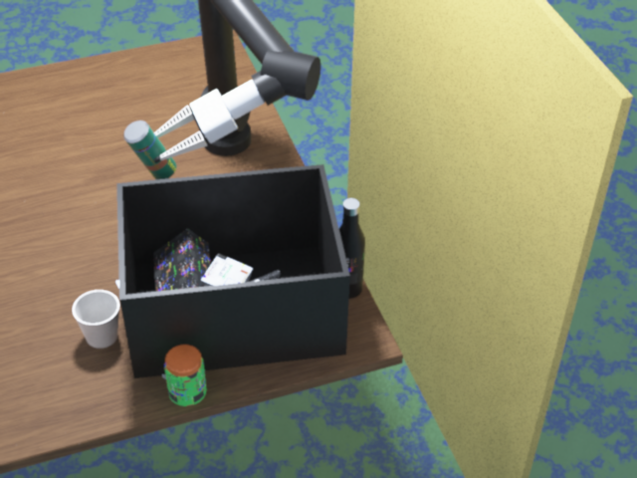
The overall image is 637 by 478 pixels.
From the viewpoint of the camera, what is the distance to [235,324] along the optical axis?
6.247 ft

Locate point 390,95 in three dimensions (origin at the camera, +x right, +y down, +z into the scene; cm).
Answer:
(18.8, -37.5, 276.5)

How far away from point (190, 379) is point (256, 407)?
3.981 feet

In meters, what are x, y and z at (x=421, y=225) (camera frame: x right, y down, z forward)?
(0.269, -0.035, 2.768)

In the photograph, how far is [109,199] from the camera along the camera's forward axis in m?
2.314

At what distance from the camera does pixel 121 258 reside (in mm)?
1883

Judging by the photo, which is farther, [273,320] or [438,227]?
[438,227]

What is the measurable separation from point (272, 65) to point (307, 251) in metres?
0.405

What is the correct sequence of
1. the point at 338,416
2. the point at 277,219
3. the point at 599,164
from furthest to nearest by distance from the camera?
the point at 338,416, the point at 277,219, the point at 599,164

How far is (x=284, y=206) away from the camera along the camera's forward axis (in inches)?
83.40

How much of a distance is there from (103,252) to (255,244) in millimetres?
318

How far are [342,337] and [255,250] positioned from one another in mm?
322

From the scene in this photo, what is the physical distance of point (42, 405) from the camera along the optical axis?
192.4 cm

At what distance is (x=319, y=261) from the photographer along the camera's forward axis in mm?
2184

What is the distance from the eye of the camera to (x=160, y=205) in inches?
81.37

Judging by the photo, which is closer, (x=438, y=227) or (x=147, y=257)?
(x=147, y=257)

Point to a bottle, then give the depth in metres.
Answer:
(353,245), 2.015 metres

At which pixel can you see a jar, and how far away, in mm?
(185, 375), 1862 mm

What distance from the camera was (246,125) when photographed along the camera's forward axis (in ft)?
8.016
